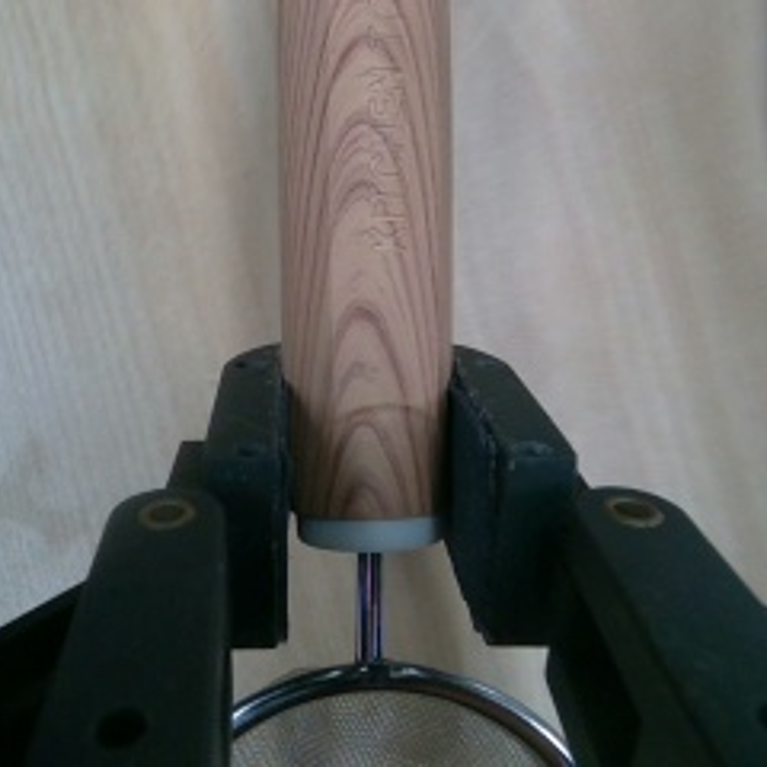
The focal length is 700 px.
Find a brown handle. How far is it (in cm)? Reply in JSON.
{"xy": [362, 46], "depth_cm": 8.5}
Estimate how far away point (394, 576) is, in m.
0.129
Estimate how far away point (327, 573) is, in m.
0.129
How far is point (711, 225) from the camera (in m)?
0.129
